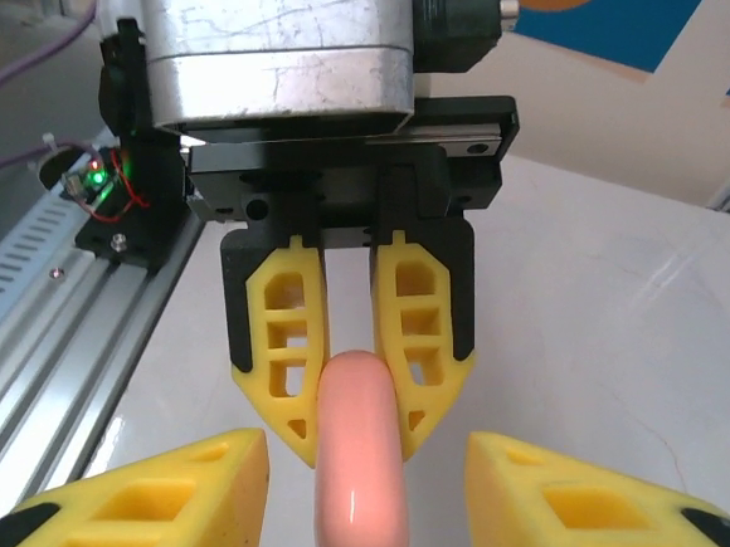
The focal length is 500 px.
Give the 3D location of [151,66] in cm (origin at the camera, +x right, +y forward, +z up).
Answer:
(-3.2, 7.5, 3.2)

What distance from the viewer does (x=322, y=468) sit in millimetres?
111

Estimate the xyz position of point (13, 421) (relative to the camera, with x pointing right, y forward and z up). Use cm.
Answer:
(-21.0, 28.9, -8.9)

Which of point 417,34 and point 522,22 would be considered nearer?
point 417,34

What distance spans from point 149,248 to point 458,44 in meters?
0.367

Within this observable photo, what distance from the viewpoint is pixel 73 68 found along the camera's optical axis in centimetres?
56.3

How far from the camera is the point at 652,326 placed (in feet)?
1.621

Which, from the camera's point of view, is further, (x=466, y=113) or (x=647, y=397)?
(x=647, y=397)

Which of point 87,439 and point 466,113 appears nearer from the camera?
point 466,113

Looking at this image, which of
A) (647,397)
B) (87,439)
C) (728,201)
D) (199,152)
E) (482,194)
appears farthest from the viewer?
(728,201)

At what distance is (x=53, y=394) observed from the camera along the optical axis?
306mm

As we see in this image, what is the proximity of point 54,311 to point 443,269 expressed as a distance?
322 millimetres

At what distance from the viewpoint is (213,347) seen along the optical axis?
35.7cm

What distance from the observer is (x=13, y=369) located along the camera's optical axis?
0.310 meters

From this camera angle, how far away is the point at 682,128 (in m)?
0.706

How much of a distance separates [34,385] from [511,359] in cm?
35.0

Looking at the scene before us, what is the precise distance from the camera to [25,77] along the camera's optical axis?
0.527m

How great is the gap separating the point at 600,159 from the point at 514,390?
0.503 meters

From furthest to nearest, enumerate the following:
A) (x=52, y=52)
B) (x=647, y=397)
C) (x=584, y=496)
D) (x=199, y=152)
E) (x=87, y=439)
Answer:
(x=647, y=397), (x=52, y=52), (x=87, y=439), (x=199, y=152), (x=584, y=496)

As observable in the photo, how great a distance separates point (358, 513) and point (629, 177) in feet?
2.651

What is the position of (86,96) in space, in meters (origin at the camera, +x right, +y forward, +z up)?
(-0.304, 0.532, 0.193)

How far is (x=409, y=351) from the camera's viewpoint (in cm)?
13.5

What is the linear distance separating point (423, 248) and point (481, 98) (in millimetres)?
47
